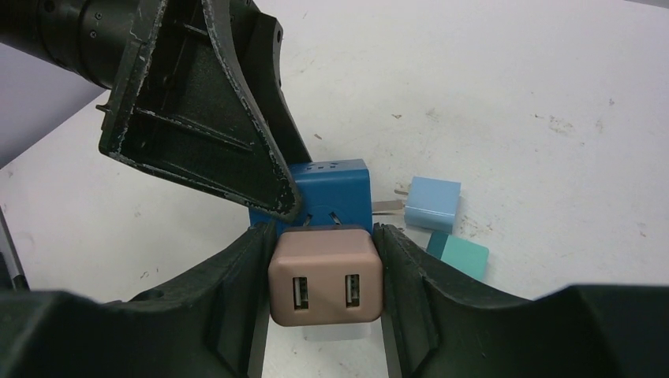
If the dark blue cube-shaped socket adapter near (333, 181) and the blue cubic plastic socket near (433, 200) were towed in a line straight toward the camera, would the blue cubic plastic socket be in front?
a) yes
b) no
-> b) no
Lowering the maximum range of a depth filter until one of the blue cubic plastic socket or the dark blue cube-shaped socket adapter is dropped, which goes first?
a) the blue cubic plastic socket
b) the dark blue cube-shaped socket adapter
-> a) the blue cubic plastic socket
